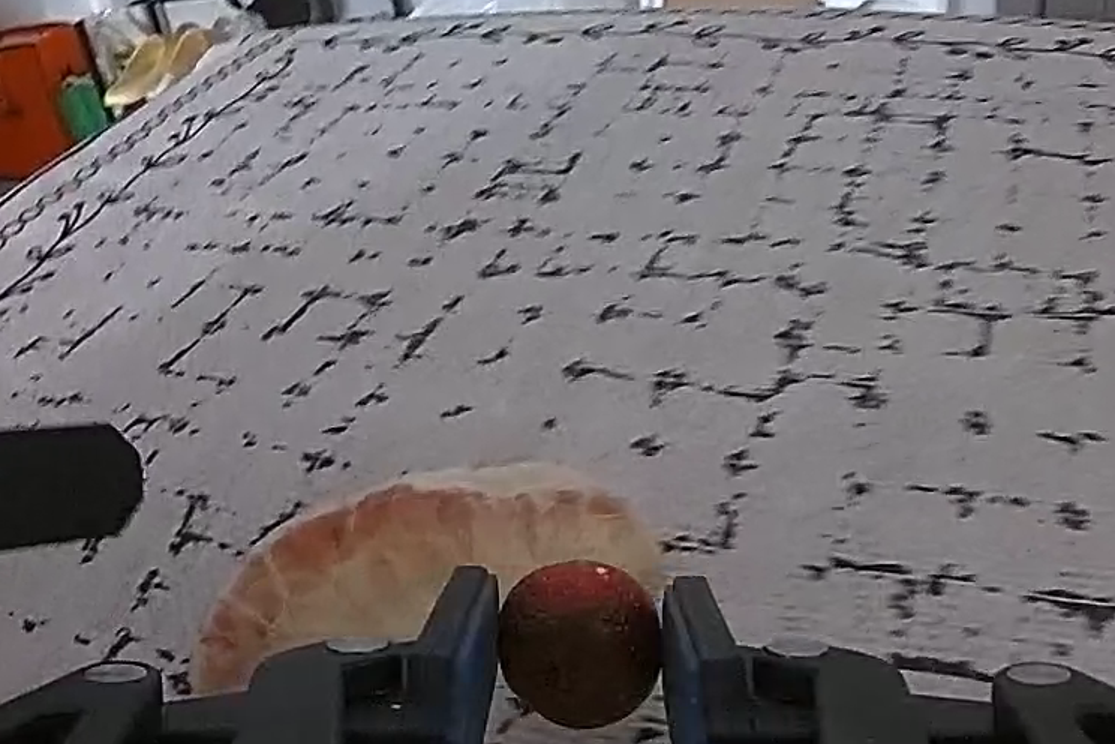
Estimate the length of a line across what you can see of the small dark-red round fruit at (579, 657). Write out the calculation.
Real size ≈ 2.0 cm
Opposite edges: (579, 560), (579, 729)
Size in pixels = 729 − 560 = 169 px
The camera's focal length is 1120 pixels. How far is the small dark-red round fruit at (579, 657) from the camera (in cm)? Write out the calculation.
Depth = focal length × real size / size in pixels = 1120 × 2.0 / 169 = 13.3 cm
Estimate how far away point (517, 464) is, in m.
0.227
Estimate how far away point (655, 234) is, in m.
0.299
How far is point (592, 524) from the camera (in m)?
0.199
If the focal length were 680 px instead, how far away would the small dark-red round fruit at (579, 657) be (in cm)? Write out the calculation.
Depth = focal length × real size / size in pixels = 680 × 2.0 / 169 = 8.0 cm
